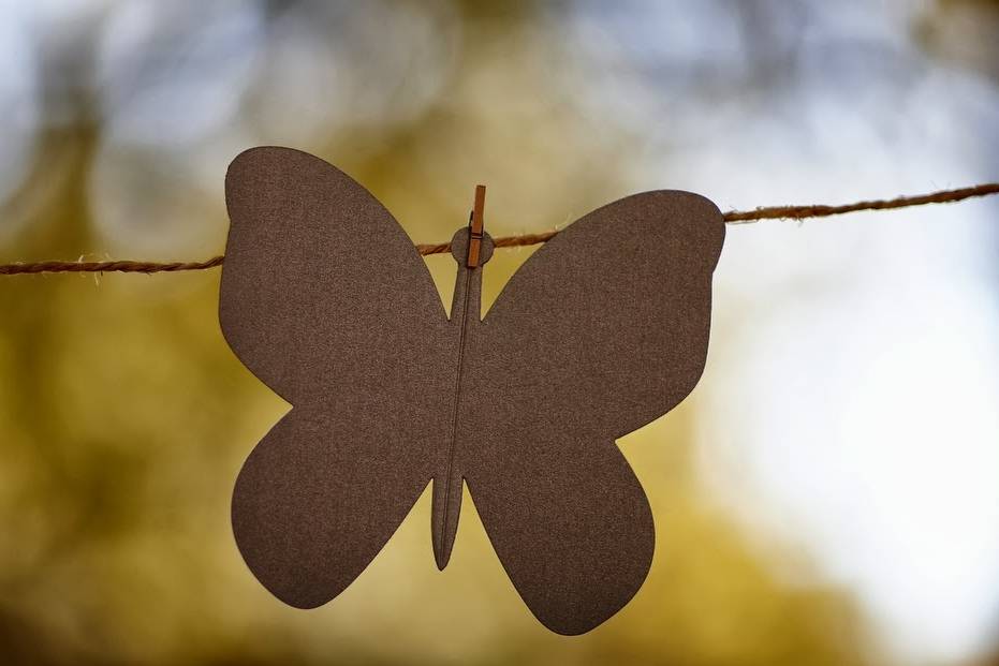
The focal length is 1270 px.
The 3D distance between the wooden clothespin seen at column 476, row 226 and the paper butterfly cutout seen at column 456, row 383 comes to 0.05m.
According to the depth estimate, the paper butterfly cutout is 0.41m from the camera.
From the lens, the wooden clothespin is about 0.42m away.
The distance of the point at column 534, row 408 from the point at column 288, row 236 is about 0.10m.
